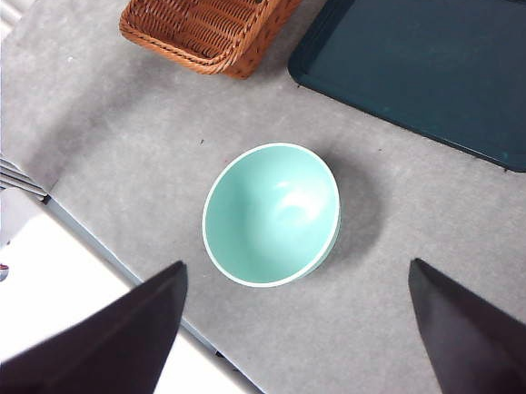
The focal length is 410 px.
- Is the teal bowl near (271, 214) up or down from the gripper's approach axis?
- Down.
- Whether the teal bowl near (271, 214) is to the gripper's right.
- Nope.
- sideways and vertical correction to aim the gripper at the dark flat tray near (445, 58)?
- Right by 13.6 cm, then up by 3.5 cm.
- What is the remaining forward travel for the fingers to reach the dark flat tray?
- 28.8 cm.
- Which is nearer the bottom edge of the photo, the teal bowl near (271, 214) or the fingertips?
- The fingertips.
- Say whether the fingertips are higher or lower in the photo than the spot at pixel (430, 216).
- Lower.
